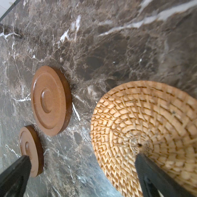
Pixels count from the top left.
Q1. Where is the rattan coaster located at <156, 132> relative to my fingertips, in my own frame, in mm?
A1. 58 millimetres right, 25 millimetres up and 4 millimetres forward

